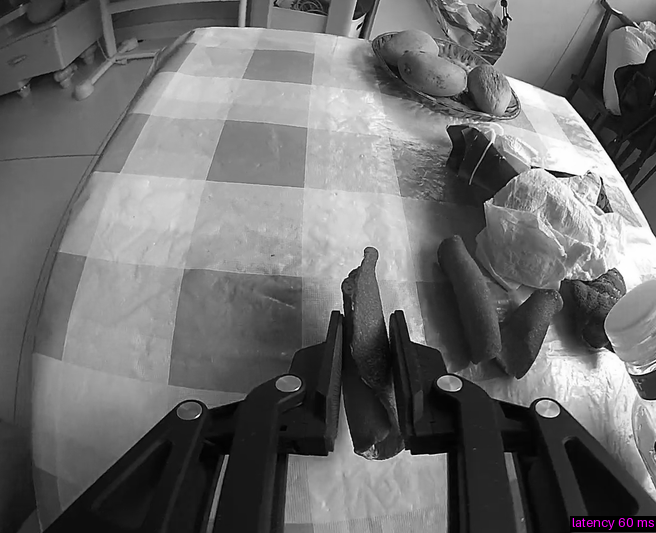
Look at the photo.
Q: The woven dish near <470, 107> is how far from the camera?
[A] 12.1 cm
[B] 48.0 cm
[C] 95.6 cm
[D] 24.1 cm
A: D
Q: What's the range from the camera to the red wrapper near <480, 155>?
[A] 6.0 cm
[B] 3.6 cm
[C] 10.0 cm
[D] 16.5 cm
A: D
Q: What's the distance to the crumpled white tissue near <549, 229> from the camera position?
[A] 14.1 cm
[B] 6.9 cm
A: A
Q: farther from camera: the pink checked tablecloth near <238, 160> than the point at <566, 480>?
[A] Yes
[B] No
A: A
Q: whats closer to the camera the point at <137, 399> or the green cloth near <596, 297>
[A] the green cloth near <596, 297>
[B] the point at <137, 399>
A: B
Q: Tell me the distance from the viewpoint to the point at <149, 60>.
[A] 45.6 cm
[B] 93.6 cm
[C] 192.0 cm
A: B
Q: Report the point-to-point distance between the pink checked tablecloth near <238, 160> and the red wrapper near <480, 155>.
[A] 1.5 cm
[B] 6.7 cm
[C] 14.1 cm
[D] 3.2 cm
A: C
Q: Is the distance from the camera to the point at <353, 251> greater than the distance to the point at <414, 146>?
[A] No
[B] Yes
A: A
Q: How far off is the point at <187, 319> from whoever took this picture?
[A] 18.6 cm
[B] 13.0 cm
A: B
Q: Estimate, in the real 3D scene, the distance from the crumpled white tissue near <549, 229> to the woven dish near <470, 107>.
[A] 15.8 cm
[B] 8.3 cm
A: A
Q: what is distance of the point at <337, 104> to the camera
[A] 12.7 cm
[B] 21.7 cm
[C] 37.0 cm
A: B
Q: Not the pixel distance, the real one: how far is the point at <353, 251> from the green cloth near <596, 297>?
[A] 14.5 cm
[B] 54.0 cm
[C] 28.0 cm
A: A
